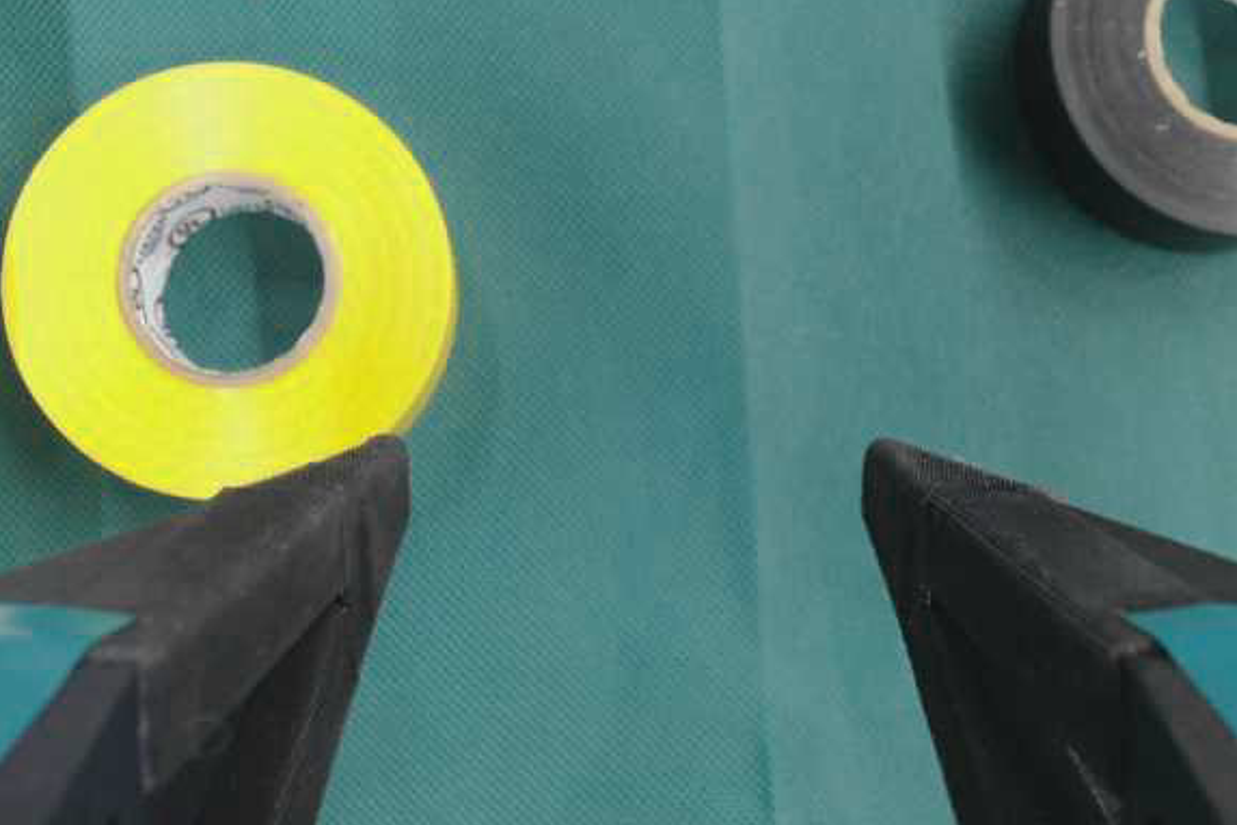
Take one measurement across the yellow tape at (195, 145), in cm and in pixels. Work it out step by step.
Physical span ≈ 7.3 cm
Edges: (9, 343), (435, 201)
Apparent span = √((435 − 9)² + (343 − 201)²) = 449 px
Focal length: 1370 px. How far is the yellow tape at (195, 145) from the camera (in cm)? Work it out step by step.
Depth = focal length × physical span ÷ apparent span = 1370 × 7.3 ÷ 449 = 22.3 cm
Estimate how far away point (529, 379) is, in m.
0.247
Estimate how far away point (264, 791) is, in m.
0.125
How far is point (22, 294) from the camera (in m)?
0.224
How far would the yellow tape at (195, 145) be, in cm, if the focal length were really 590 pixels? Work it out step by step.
Depth = focal length × physical span ÷ apparent span = 590 × 7.3 ÷ 449 = 9.6 cm
